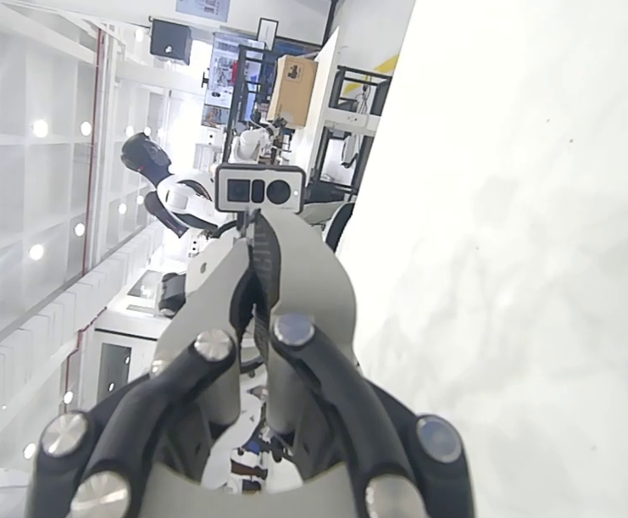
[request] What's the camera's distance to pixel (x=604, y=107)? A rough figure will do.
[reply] About 23 cm
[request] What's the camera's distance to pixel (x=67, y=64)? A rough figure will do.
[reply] About 434 cm
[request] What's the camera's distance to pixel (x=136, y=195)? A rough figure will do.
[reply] About 583 cm
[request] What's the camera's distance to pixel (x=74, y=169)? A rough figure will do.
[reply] About 487 cm
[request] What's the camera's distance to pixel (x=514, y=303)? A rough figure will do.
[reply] About 26 cm
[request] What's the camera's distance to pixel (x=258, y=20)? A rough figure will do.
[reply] About 440 cm
